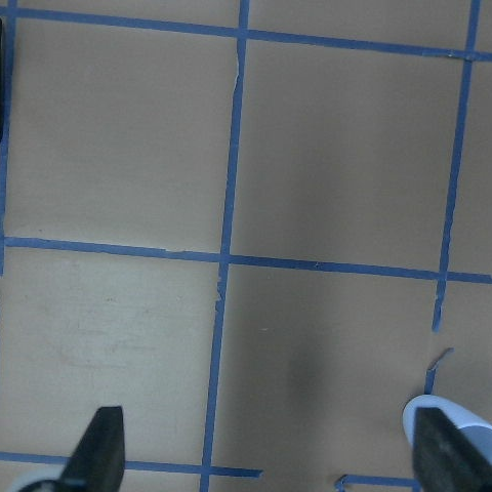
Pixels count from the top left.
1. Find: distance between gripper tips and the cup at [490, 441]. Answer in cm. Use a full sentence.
Distance from the claw tips to the cup at [490, 441] is estimated at 39.8 cm.
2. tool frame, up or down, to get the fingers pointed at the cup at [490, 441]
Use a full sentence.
For pointing at the cup at [490, 441], the required vertical shift in the gripper frame is down.
